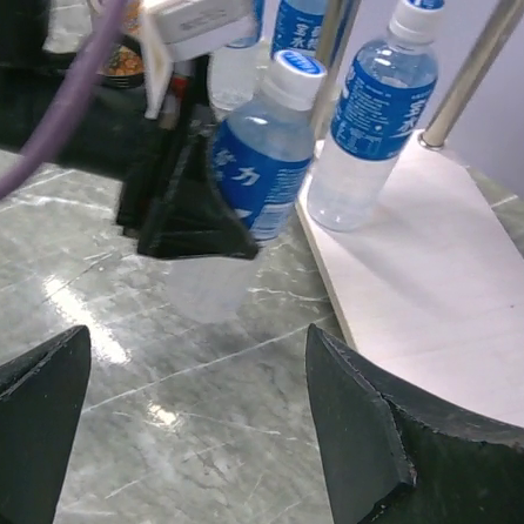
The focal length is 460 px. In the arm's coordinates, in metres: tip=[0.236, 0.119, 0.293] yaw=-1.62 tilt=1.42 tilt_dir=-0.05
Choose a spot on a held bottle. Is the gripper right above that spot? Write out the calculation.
Held bottle: at (260, 176)
Where the gripper would land: (195, 475)
Error right in the image ≈ 0.035 m
Error up in the image ≈ 0.133 m
Image right, in the arm's axes = (cos(yaw), sin(yaw)) = (cos(-1.62), sin(-1.62)) = (-0.049, -0.999)
Image up, in the arm's axes = (-sin(yaw), cos(yaw)) = (0.999, -0.049)
Move = error right × image right + error up × image up = 0.035 × (-0.049, -0.999) + 0.133 × (0.999, -0.049) = (0.131, -0.041) m
Goal = tip + move = (0.236, 0.119) + (0.131, -0.041) = (0.367, 0.078) m
Length of the move = √(0.131² + (-0.041)²) = 0.137 m
Lined up (within 0.02 m)? 0.137 ≥ 0.02, so no
